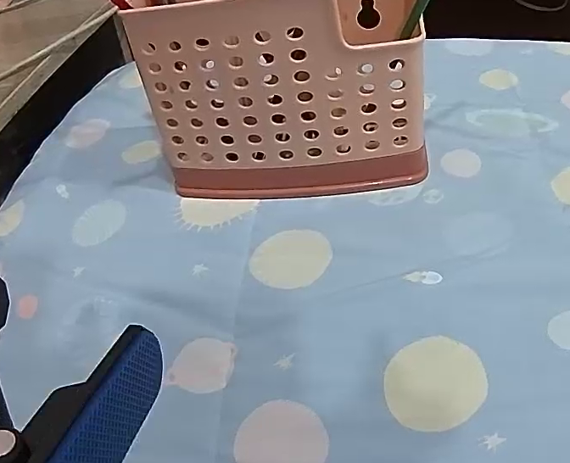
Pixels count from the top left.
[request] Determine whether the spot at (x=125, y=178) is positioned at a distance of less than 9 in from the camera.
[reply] no
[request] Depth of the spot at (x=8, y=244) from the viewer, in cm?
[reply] 38.4
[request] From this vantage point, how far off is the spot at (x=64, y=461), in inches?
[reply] 3.0
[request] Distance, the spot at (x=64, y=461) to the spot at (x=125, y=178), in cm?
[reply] 36.0
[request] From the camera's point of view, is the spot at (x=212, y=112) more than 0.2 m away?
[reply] yes
